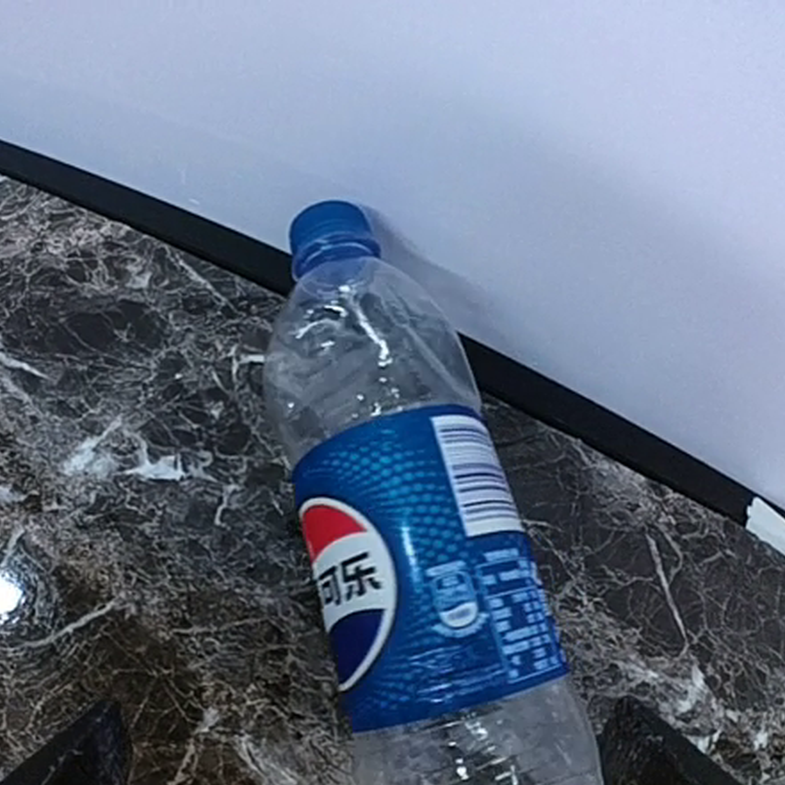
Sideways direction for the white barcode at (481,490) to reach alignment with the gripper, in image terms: left.
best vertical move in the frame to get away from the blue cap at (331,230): down
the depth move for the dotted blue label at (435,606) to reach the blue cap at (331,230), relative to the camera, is farther
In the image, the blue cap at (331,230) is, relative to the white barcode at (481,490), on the left.
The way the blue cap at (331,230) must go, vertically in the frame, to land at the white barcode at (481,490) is down.
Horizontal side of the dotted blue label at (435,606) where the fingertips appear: left
